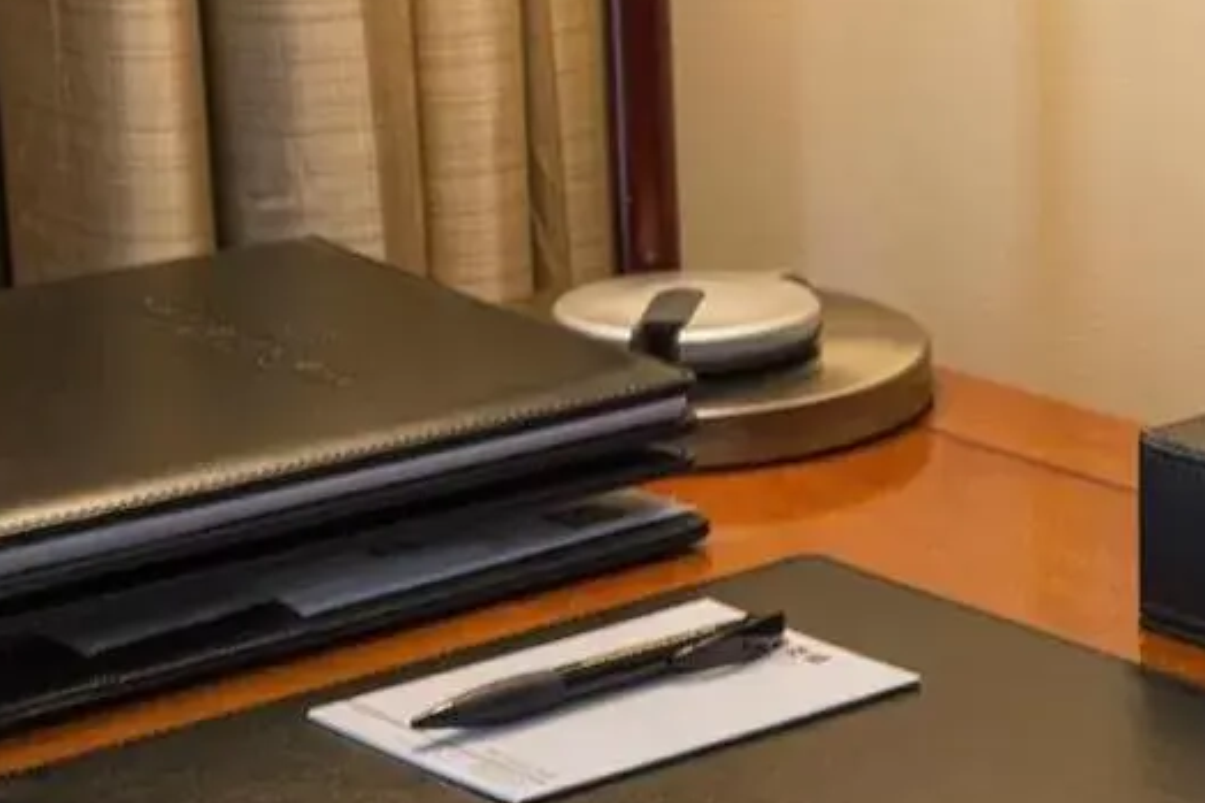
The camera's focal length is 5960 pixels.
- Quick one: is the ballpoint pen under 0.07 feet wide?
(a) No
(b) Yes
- (b)
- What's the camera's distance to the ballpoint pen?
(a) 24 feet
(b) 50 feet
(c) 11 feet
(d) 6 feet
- (d)
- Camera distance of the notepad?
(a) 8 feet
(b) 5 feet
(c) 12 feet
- (b)
